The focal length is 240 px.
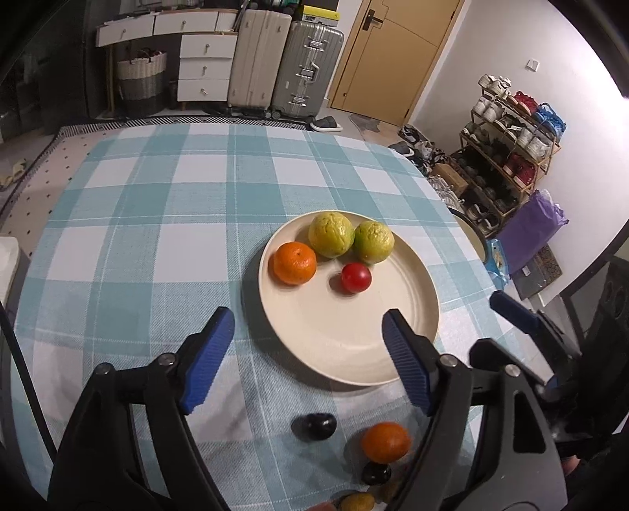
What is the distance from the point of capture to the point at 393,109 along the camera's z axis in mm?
2091

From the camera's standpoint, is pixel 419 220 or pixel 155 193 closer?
pixel 155 193

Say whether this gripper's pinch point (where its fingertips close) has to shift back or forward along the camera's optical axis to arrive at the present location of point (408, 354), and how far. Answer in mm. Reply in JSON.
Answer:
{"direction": "back", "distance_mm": 49}

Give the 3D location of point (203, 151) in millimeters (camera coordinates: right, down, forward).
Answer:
(-167, -151, 340)

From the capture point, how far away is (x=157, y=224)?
0.772ft

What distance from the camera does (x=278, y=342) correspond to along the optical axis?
0.198 m

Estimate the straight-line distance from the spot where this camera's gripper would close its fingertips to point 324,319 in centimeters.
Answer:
9.7

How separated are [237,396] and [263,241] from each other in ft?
0.532

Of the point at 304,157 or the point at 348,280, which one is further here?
the point at 304,157

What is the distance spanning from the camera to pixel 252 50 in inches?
42.27

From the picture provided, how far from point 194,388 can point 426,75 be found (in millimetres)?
2748

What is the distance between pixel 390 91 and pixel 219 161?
7.586ft

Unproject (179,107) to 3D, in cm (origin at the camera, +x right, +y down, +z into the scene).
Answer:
(-89.3, -95.3, 129.4)

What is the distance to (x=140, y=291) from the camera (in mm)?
185

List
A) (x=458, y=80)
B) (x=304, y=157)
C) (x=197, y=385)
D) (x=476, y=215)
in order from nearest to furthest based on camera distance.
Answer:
(x=197, y=385) < (x=304, y=157) < (x=476, y=215) < (x=458, y=80)

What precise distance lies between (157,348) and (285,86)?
1614 millimetres

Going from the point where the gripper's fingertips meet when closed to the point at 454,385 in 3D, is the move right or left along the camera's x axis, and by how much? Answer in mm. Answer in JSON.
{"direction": "right", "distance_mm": 46}

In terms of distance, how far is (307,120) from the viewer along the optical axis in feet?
5.063

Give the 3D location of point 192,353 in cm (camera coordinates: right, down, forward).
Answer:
(-4.3, 4.0, 7.7)

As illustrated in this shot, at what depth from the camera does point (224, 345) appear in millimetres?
101

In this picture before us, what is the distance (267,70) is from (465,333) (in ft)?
5.284

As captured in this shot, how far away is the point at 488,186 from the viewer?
1.281m

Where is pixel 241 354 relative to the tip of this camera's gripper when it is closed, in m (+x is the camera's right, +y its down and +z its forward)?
(-0.056, 0.056, 0.052)

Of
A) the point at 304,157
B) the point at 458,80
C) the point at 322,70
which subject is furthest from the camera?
the point at 458,80

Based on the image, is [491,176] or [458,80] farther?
[458,80]

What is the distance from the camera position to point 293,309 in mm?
217
